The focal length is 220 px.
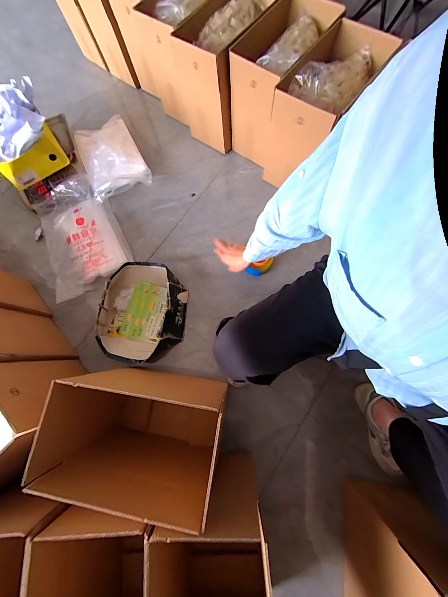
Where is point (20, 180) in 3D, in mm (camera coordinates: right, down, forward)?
(-739, -431, 805)

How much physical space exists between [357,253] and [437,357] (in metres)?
0.129

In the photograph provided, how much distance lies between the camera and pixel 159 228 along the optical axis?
2.961ft

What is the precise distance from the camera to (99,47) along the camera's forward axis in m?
1.024

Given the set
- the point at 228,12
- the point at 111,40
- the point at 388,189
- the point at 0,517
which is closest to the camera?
the point at 388,189

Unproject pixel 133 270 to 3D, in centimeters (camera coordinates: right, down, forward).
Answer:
(-33.5, -10.6, 82.5)

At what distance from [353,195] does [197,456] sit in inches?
28.55

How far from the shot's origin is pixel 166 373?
742 millimetres

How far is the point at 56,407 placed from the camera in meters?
0.583

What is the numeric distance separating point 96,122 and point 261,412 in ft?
4.873

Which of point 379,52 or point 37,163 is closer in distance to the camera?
point 379,52

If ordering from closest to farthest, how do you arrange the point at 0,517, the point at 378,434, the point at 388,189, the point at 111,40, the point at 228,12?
the point at 388,189
the point at 0,517
the point at 378,434
the point at 228,12
the point at 111,40

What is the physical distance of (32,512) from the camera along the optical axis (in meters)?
0.434

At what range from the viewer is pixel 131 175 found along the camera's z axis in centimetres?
91.0

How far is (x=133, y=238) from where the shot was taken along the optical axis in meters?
0.884

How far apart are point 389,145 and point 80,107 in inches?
59.88

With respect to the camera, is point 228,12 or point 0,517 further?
point 228,12

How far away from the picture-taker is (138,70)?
1032 millimetres

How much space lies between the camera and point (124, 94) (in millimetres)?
1094

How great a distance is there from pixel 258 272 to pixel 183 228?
1.182 feet

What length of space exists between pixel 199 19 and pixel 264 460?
1436 millimetres

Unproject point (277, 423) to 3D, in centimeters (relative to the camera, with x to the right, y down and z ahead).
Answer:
(17.3, 40.5, 71.8)

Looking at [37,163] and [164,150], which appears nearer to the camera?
[37,163]
